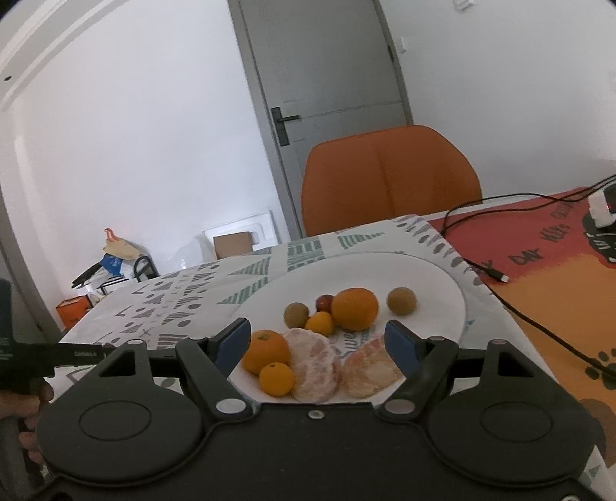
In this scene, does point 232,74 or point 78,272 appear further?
point 78,272

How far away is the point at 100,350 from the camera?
20.3cm

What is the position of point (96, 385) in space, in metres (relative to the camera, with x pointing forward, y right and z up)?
(0.052, -0.057, -0.034)

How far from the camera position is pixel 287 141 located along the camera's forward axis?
5.182ft

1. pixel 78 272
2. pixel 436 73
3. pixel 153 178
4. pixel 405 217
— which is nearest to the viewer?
pixel 405 217

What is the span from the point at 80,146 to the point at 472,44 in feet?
7.965

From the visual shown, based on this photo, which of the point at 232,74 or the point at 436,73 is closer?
the point at 436,73

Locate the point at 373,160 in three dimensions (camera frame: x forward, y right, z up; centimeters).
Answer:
(74.3, 15.5, 25.5)

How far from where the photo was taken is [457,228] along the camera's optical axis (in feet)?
1.388

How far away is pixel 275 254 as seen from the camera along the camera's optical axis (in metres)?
0.490

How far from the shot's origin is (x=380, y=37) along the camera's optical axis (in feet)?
4.407

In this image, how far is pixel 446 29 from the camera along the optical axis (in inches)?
32.04

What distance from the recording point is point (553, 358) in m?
0.159

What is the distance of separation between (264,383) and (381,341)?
0.091 metres

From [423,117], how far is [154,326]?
1.580 meters

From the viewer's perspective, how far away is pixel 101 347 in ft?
0.677

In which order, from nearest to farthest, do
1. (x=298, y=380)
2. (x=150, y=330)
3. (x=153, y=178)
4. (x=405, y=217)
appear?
(x=298, y=380), (x=150, y=330), (x=405, y=217), (x=153, y=178)

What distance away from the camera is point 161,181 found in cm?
163.2

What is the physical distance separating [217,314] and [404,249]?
0.867 ft

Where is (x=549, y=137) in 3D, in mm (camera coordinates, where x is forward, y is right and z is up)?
(562, 663, 332)

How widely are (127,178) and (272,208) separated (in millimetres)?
1054

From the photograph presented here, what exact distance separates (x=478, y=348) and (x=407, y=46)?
162.8 centimetres
